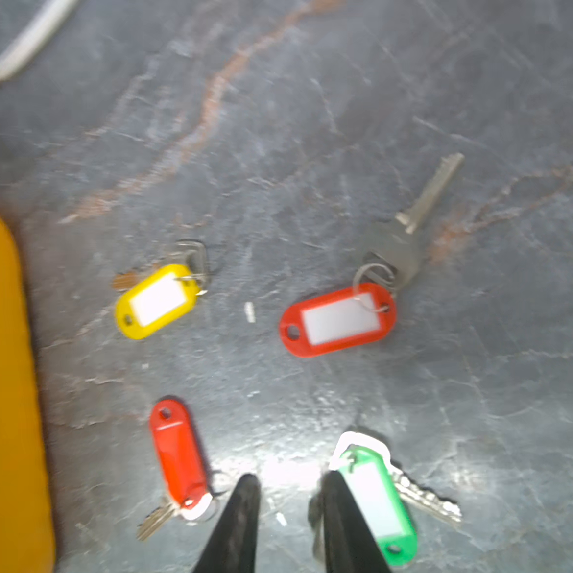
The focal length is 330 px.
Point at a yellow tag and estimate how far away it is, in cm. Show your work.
Location: (158, 300)
Edge pixels: (143, 280), (169, 322)
Size in the image = sqrt((169 - 143)^2 + (322 - 280)^2) = 49 px
Real size: about 2.2 cm
Distance from the camera = focal length * real size / size in the image = 330 * 2.2 / 49 = 14.8 cm
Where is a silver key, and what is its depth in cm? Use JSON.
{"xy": [390, 241], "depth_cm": 12.9}
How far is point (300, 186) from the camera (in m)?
0.137
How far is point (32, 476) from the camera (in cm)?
17.0
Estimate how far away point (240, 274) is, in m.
0.146
